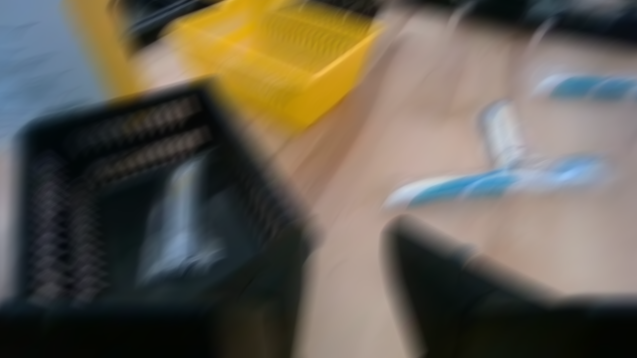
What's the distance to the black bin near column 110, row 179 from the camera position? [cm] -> Depth: 21.9 centimeters.
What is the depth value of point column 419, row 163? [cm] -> That's 25.0 centimeters.
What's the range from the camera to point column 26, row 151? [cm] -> That's 17.0 centimeters.
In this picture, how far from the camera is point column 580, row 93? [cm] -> 32.6 centimeters.
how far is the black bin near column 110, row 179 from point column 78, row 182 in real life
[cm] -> roughly 1.9 centimeters
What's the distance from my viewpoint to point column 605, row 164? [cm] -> Point column 605, row 164 sits about 25.6 centimeters away.
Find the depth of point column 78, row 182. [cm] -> Approximately 20.4 centimeters.
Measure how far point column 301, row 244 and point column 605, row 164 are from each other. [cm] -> Around 28.9 centimeters.
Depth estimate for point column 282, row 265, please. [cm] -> It's about 7.4 centimeters away.
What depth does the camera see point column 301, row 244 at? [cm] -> About 8.8 centimeters from the camera.
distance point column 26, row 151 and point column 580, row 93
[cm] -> 45.7 centimeters or so.
